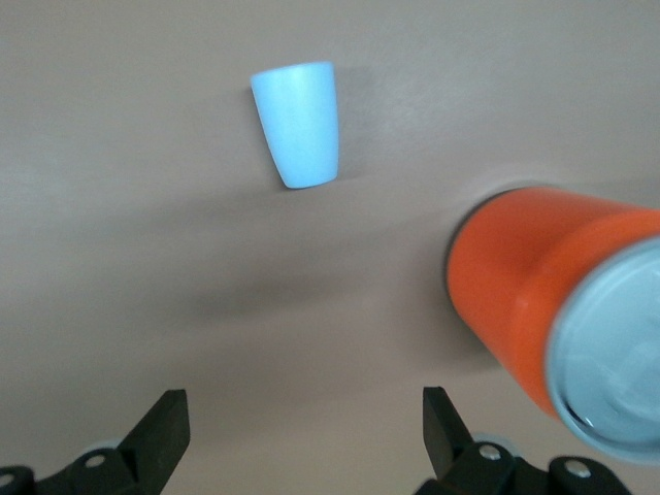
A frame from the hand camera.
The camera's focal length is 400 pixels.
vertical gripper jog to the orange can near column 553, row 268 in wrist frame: Up: 33 millimeters.
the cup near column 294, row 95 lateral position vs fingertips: Left: 20 millimeters.
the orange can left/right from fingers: Right: 165 millimeters.
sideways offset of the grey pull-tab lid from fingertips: Right: 187 millimeters.
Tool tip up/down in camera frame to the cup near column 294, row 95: Up.
